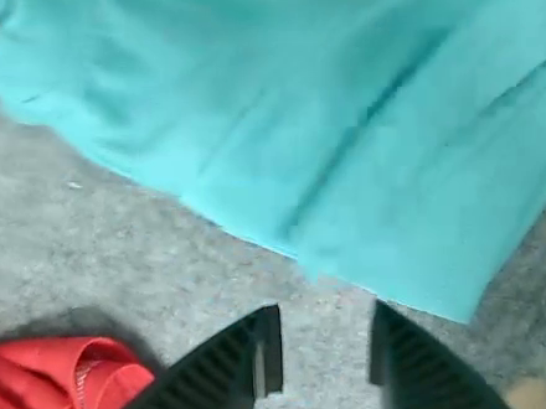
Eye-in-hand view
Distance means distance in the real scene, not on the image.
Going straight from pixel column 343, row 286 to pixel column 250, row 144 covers 6.8 cm.
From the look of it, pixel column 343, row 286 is 21.8 cm from the camera.
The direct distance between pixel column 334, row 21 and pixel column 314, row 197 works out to 6.0 cm.
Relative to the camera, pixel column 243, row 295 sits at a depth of 22.3 cm.
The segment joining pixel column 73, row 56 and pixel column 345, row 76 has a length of 8.5 cm.
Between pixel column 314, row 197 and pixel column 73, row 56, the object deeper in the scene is pixel column 314, row 197.
